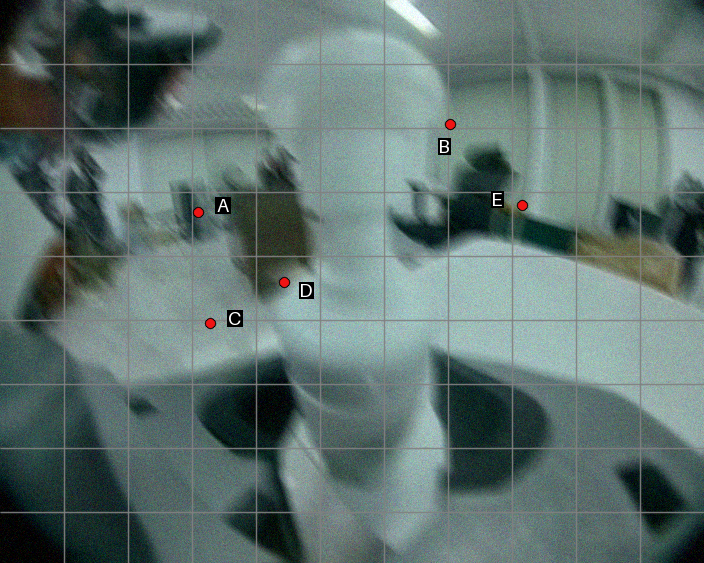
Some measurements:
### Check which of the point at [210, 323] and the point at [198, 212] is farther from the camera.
the point at [198, 212]

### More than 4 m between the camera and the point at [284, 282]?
nope

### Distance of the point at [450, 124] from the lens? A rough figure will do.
about 2.2 m

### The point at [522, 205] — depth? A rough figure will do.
about 1.9 m

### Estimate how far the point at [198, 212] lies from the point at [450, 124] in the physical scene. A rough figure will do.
about 4.9 m

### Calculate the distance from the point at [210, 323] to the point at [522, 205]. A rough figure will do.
about 3.7 m

